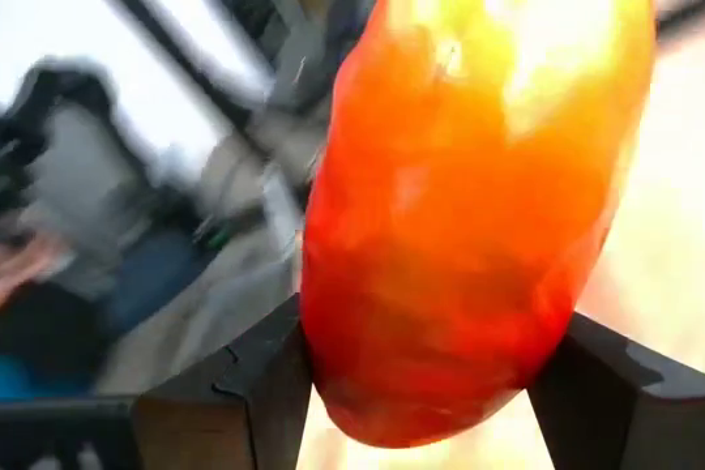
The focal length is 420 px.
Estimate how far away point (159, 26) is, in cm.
57.6
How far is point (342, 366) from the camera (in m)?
0.08
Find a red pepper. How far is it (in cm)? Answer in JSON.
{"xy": [491, 90], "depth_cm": 5.7}
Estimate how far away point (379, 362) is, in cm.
7.8
